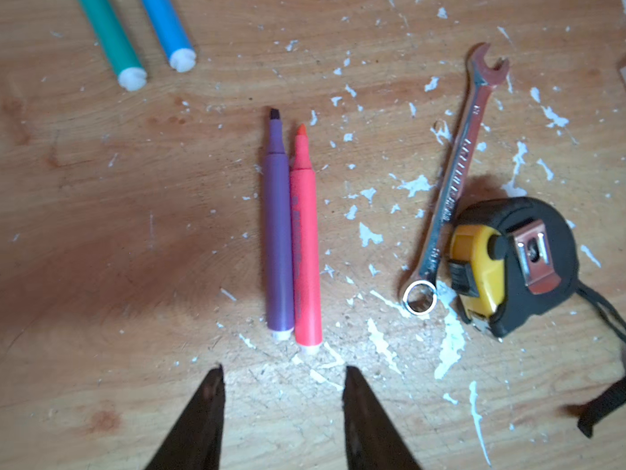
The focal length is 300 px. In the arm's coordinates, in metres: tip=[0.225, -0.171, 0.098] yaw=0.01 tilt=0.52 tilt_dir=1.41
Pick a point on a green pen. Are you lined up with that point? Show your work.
Green pen: at (118, 48)
Going straight down, the gripper lands at: (263, 313)
Error right in the picture ~ -0.081 m
Error up in the picture ~ 0.139 m
Picture right, in the arm's axes = (cos(yaw), sin(yaw)) = (cos(0.01), sin(0.01)) = (1.000, 0.010)
Picture up, in the arm's axes = (-sin(yaw), cos(yaw)) = (-0.010, 1.000)
Move = error right * picture right + error up * picture up = -0.081 * (1.000, 0.010) + 0.139 * (-0.010, 1.000) = (-0.082, 0.138) m
Target = tip + move = (0.225, -0.171) + (-0.082, 0.138) = (0.143, -0.033) m
Distance to move = sqrt((-0.082)**2 + 0.138**2) = 0.161 m
Lined up (within 0.02 m)? 0.161 >= 0.02, so no
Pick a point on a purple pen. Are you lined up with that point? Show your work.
Purple pen: at (276, 164)
Going straight down, the gripper lands at: (263, 313)
Error right in the picture ~ 0.008 m
Error up in the picture ~ 0.080 m
Picture right, in the arm's axes = (cos(yaw), sin(yaw)) = (cos(0.01), sin(0.01)) = (1.000, 0.010)
Picture up, in the arm's axes = (-sin(yaw), cos(yaw)) = (-0.010, 1.000)
Move = error right * picture right + error up * picture up = 0.008 * (1.000, 0.010) + 0.080 * (-0.010, 1.000) = (0.007, 0.080) m
Target = tip + move = (0.225, -0.171) + (0.007, 0.080) = (0.232, -0.091) m
Distance to move = sqrt(0.007**2 + 0.080**2) = 0.080 m
Lined up (within 0.02 m)? 0.080 >= 0.02, so no
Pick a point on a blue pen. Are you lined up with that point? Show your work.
Blue pen: at (184, 48)
Going straight down, the gripper lands at: (263, 313)
Error right in the picture ~ -0.045 m
Error up in the picture ~ 0.140 m
Picture right, in the arm's axes = (cos(yaw), sin(yaw)) = (cos(0.01), sin(0.01)) = (1.000, 0.010)
Picture up, in the arm's axes = (-sin(yaw), cos(yaw)) = (-0.010, 1.000)
Move = error right * picture right + error up * picture up = -0.045 * (1.000, 0.010) + 0.140 * (-0.010, 1.000) = (-0.046, 0.140) m
Target = tip + move = (0.225, -0.171) + (-0.046, 0.140) = (0.179, -0.031) m
Distance to move = sqrt((-0.046)**2 + 0.140**2) = 0.147 m
Lined up (within 0.02 m)? 0.147 >= 0.02, so no
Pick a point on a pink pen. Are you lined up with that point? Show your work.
Pink pen: at (303, 181)
Going straight down, the gripper lands at: (263, 313)
Error right in the picture ~ 0.023 m
Error up in the picture ~ 0.071 m
Picture right, in the arm's axes = (cos(yaw), sin(yaw)) = (cos(0.01), sin(0.01)) = (1.000, 0.010)
Picture up, in the arm's axes = (-sin(yaw), cos(yaw)) = (-0.010, 1.000)
Move = error right * picture right + error up * picture up = 0.023 * (1.000, 0.010) + 0.071 * (-0.010, 1.000) = (0.022, 0.071) m
Target = tip + move = (0.225, -0.171) + (0.022, 0.071) = (0.247, -0.100) m
Distance to move = sqrt(0.022**2 + 0.071**2) = 0.074 m
Lined up (within 0.02 m)? 0.074 >= 0.02, so no
